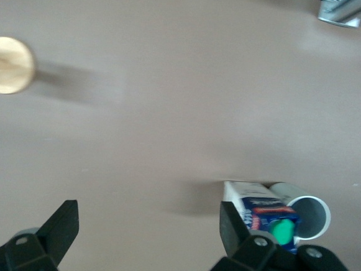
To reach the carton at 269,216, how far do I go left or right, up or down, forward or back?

Right 16.4 cm; down 8.9 cm; forward 17.9 cm.

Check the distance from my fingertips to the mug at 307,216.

40.8 cm.

